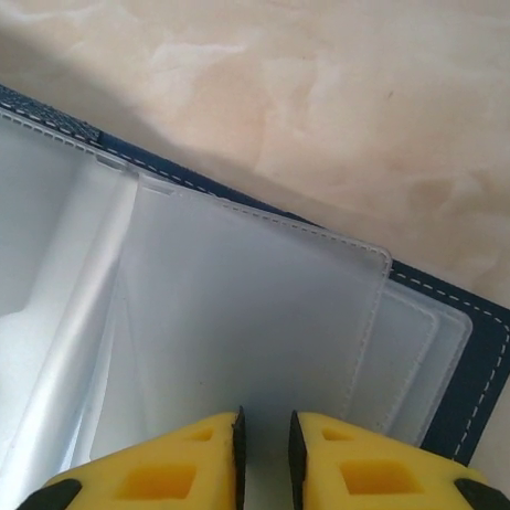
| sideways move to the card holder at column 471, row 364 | 4.5 cm to the right |
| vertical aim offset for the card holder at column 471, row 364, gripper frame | 1.2 cm up |
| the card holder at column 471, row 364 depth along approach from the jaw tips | 0.8 cm |
